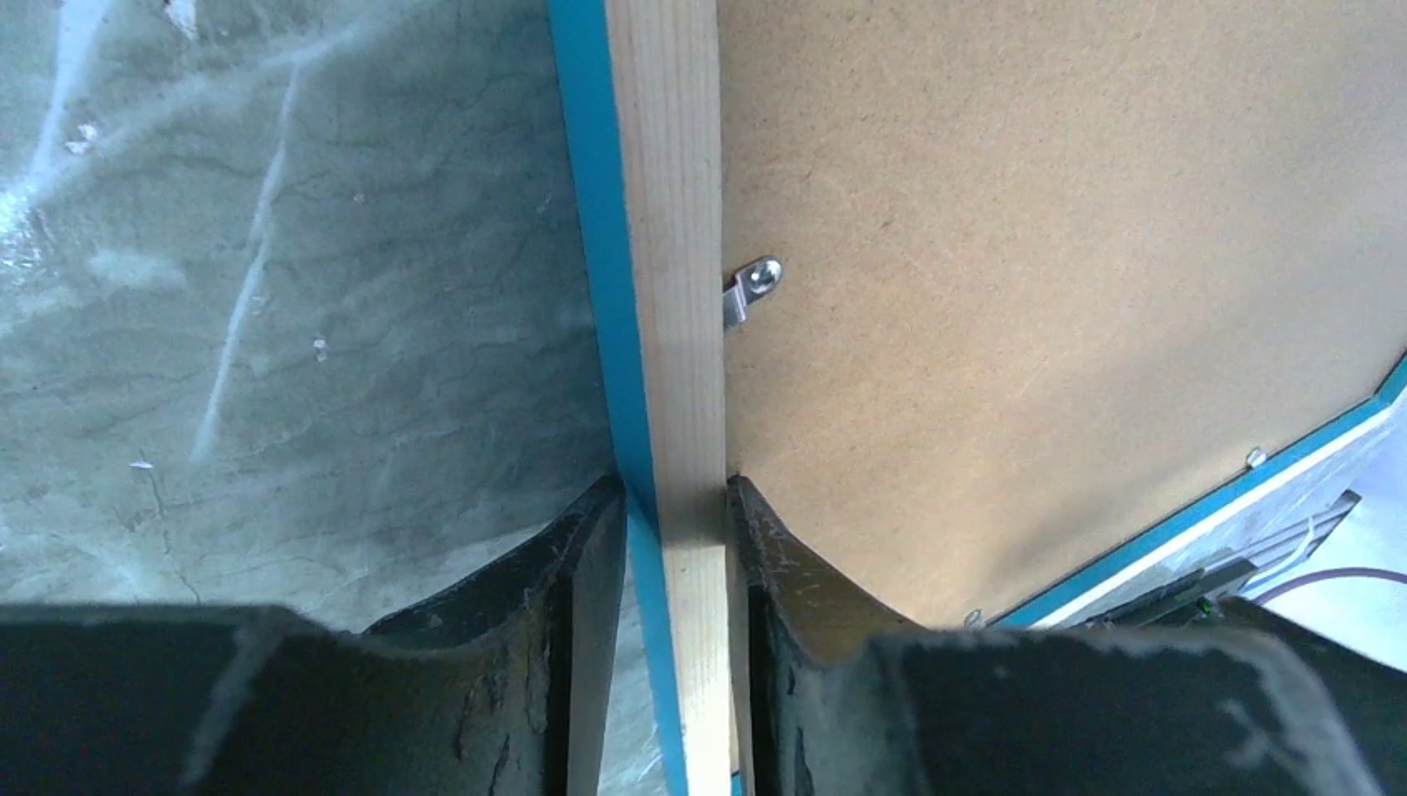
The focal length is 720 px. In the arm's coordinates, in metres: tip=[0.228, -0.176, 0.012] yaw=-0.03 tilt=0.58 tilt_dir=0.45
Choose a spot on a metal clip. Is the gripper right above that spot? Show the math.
Metal clip: pixel (759, 277)
Spot straight below the gripper: (672, 486)
Gap right in the image ≈ 0.016 m
Gap up in the image ≈ 0.045 m
Image right, in the arm's axes = (cos(yaw), sin(yaw)) = (cos(-0.03), sin(-0.03)) = (1.000, -0.030)
Image up, in the arm's axes = (-sin(yaw), cos(yaw)) = (0.030, 1.000)
Move = gap right × image right + gap up × image up = 0.016 × (1.000, -0.030) + 0.045 × (0.030, 1.000) = (0.017, 0.045) m
Goal = tip + move = (0.228, -0.176) + (0.017, 0.045) = (0.245, -0.131) m
Distance to move = √(0.017² + 0.045²) = 0.048 m
Lined up (within 0.02 m)? 0.048 ≥ 0.02, so no
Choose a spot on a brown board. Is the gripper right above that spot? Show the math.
Brown board: pixel (1067, 191)
Spot straight below the gripper: (672, 486)
Gap right in the image ≈ 0.091 m
Gap up in the image ≈ 0.051 m
Image right, in the arm's axes = (cos(yaw), sin(yaw)) = (cos(-0.03), sin(-0.03)) = (1.000, -0.030)
Image up, in the arm's axes = (-sin(yaw), cos(yaw)) = (0.030, 1.000)
Move = gap right × image right + gap up × image up = 0.091 × (1.000, -0.030) + 0.051 × (0.030, 1.000) = (0.093, 0.048) m
Goal = tip + move = (0.228, -0.176) + (0.093, 0.048) = (0.321, -0.128) m
Distance to move = √(0.093² + 0.048²) = 0.105 m
Lined up (within 0.02 m)? 0.105 ≥ 0.02, so no
